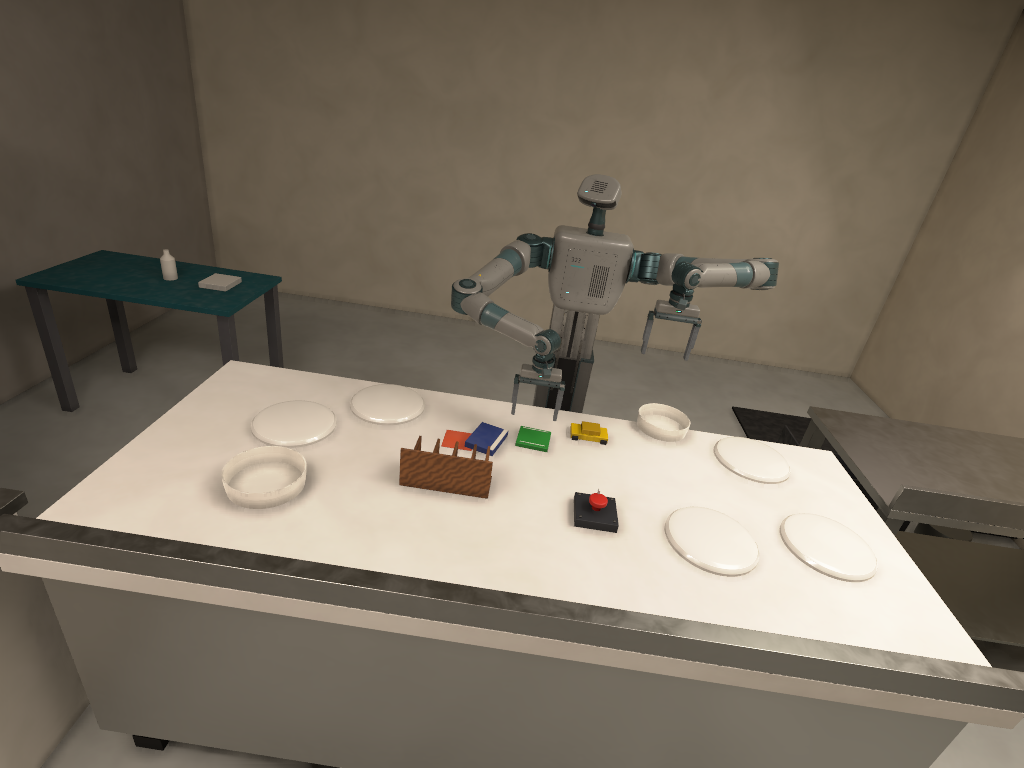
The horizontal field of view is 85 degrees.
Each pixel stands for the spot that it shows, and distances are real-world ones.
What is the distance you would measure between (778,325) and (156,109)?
17.248ft

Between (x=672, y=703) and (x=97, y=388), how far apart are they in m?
3.696

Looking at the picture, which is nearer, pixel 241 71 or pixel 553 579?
pixel 553 579

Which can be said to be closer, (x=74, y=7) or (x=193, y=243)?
(x=74, y=7)

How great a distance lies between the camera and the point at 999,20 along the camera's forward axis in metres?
3.813

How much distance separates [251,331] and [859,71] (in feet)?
16.230

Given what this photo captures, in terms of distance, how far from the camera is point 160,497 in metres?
1.443

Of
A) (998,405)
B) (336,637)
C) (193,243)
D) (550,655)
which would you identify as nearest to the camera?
(550,655)

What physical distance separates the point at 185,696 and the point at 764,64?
4.892 m

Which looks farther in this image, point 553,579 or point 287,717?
point 287,717

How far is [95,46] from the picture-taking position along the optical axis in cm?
344.6

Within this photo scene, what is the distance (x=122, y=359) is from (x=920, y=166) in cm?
589.8

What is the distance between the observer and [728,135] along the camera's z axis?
4274mm

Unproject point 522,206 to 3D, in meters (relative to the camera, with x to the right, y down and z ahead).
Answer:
(0.088, -1.484, 4.644)

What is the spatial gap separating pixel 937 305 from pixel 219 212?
19.251 feet

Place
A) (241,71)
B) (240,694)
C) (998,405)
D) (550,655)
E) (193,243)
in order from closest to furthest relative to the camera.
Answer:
(550,655)
(240,694)
(998,405)
(241,71)
(193,243)

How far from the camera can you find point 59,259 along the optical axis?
3.419m

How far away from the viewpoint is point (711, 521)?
1607 millimetres

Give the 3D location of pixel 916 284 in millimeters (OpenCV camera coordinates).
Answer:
(3217, -791, 4417)

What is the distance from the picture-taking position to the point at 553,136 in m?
4.376

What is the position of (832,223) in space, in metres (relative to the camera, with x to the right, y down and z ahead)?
(2.603, -1.303, 4.510)

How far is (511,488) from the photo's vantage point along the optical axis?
5.437ft

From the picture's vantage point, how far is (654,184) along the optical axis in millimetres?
4481
